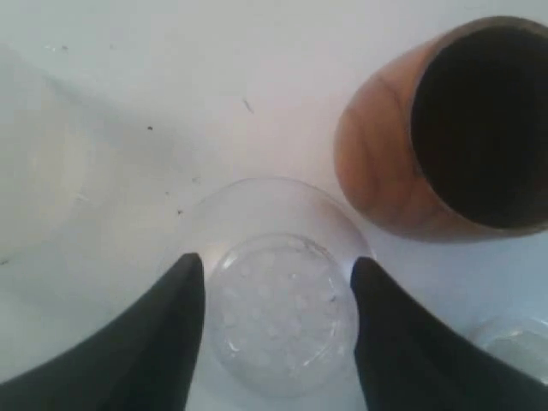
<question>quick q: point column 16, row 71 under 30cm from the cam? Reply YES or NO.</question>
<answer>YES</answer>
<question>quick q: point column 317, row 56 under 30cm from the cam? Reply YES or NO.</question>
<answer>YES</answer>
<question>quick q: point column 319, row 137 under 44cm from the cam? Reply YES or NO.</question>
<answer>YES</answer>
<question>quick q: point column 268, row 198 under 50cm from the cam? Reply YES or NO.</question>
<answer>YES</answer>
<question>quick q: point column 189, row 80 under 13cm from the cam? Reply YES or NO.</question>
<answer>NO</answer>
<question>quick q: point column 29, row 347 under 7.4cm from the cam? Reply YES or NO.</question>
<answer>NO</answer>
